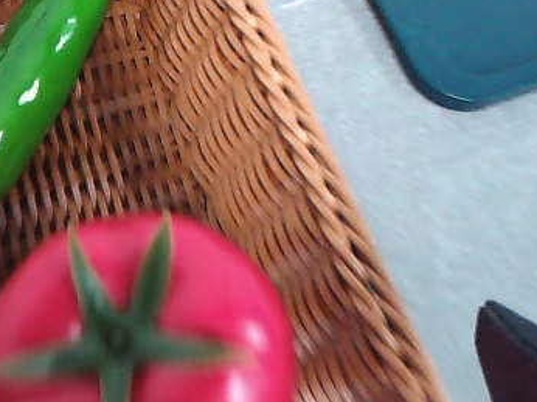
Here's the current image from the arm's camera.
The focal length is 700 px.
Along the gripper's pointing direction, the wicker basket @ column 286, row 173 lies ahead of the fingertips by 9 centimeters.
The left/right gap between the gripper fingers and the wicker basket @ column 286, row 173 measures 2 centimeters right.
